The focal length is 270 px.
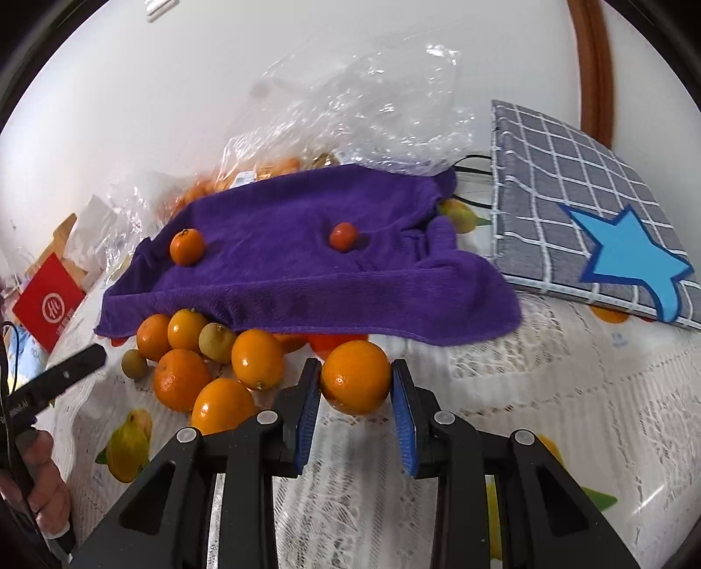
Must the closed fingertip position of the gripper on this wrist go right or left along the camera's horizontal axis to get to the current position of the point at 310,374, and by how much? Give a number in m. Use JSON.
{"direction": "left", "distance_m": 0.019}

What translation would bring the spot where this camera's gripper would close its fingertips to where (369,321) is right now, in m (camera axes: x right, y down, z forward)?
(0.007, -0.022, 0.028)

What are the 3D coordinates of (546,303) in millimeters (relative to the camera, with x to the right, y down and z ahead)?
(127, 4, 148)

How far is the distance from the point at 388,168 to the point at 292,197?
4.90 inches

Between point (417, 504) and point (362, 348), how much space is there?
0.077 metres

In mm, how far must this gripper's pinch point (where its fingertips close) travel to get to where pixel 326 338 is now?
43

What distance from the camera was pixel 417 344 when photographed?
15.2 cm

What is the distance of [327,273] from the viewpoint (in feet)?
0.667

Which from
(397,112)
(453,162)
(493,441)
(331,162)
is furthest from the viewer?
(331,162)

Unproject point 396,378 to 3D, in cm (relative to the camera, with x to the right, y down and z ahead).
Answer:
(1.6, 3.2, 10.2)

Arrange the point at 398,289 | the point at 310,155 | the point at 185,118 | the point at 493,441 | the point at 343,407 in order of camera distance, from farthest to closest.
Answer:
the point at 185,118
the point at 310,155
the point at 398,289
the point at 343,407
the point at 493,441

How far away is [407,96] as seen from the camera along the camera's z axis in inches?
9.68

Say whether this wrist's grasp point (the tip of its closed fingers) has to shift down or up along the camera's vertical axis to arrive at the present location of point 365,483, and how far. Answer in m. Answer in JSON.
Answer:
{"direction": "down", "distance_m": 0.049}

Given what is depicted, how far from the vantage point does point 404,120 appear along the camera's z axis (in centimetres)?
27.1

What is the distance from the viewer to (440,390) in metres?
0.129

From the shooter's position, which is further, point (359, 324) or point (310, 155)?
point (310, 155)

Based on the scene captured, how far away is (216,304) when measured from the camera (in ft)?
0.544

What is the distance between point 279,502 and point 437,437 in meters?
0.089

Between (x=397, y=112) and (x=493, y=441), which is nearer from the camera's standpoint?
(x=493, y=441)

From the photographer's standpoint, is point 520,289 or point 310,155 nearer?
point 520,289

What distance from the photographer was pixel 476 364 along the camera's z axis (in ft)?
0.444

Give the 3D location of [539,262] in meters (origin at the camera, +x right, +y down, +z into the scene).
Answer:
(0.123, -0.024, 0.149)

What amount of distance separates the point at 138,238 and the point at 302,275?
35.6 centimetres

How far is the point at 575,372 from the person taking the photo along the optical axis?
11.2cm

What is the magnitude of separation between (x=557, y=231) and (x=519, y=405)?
148 mm

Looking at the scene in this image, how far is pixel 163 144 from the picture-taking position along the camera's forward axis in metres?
0.425

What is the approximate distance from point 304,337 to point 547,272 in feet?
0.542
